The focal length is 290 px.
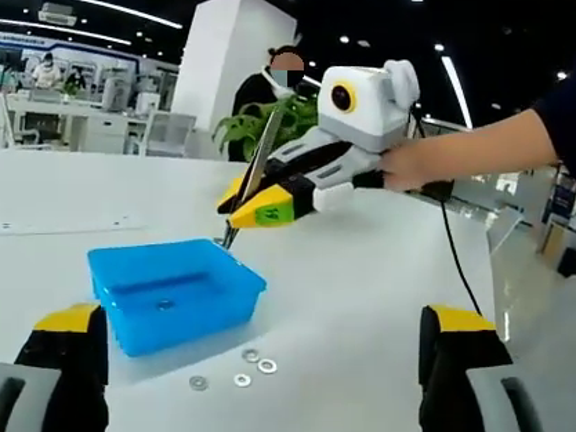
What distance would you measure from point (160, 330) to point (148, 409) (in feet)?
0.247

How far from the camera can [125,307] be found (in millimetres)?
267

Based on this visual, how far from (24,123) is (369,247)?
3374mm

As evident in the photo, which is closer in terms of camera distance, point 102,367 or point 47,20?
point 102,367

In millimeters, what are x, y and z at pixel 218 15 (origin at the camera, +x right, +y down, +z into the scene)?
(-809, -2432, 2878)

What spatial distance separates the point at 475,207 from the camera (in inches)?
195.71

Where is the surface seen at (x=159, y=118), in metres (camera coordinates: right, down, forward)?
(-1.112, -0.836, 2.250)

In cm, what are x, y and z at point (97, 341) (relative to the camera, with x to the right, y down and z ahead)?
(-6.3, 4.6, 7.8)

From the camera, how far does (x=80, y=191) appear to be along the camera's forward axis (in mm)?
513

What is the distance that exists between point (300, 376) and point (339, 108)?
25.0 cm

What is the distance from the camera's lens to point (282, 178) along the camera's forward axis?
0.246 m

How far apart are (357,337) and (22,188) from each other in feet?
2.149

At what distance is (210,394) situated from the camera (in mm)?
207

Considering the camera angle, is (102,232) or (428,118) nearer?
(102,232)

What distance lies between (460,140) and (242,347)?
30.6cm

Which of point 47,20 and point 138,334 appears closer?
point 138,334

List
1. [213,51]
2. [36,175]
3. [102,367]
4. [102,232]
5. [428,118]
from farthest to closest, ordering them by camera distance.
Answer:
[428,118], [213,51], [36,175], [102,232], [102,367]

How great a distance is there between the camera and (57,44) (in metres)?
3.587

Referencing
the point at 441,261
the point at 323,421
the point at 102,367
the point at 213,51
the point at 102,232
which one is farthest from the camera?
the point at 213,51

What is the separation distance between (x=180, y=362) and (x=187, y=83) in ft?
12.138

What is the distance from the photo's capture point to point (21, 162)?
0.529 m

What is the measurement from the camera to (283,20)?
3.229 m

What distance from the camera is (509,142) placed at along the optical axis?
0.232 meters
